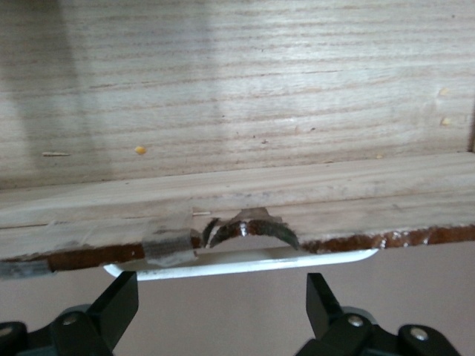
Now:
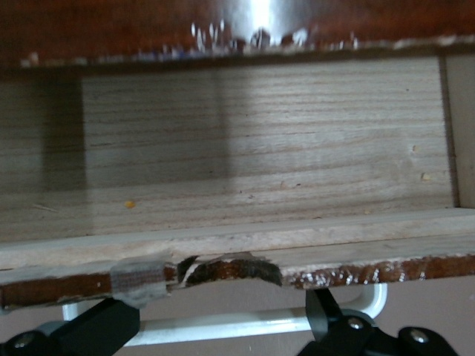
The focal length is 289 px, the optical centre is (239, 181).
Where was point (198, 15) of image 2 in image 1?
out of view
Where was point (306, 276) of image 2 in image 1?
moved
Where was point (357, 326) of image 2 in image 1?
on the gripper
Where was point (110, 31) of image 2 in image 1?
out of view
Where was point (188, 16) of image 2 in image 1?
out of view
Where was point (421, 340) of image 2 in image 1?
on the gripper
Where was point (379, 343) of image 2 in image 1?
on the gripper
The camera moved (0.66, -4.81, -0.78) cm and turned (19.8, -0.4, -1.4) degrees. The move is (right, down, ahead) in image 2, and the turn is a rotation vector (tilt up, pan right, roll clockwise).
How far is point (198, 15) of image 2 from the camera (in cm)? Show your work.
Same point in image 1: out of view, so can't triangulate
Depth: about 9.6 cm
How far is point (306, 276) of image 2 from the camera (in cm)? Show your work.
Same point in image 1: it moved, so can't triangulate
Depth: about 10.0 cm
